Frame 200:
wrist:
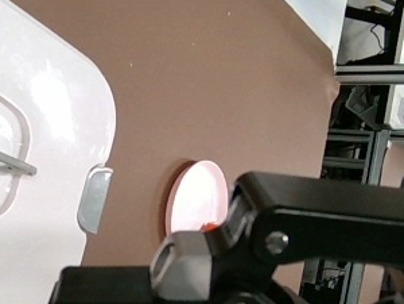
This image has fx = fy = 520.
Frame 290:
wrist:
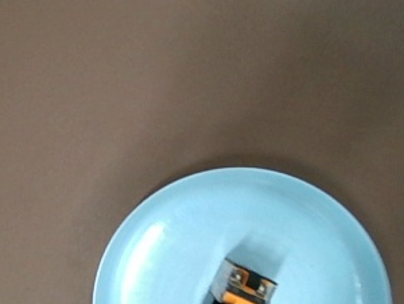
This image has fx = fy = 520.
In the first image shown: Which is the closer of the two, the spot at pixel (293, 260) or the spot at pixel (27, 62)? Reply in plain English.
The spot at pixel (293, 260) is closest.

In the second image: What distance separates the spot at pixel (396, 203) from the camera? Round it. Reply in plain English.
The spot at pixel (396, 203) sits about 13 in away.

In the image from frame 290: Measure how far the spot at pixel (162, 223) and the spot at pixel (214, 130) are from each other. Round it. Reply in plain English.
About 3 in.

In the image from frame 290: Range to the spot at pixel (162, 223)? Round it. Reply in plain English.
I'd estimate 13 in.

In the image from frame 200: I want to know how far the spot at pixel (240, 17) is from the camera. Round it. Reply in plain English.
The camera is 39 in from the spot at pixel (240, 17).

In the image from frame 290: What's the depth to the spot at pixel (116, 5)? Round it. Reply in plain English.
Approximately 13 in.

